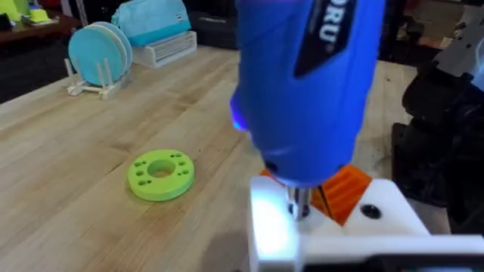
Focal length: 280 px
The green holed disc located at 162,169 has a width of 9 cm.
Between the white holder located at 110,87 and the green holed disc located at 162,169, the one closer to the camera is the green holed disc.
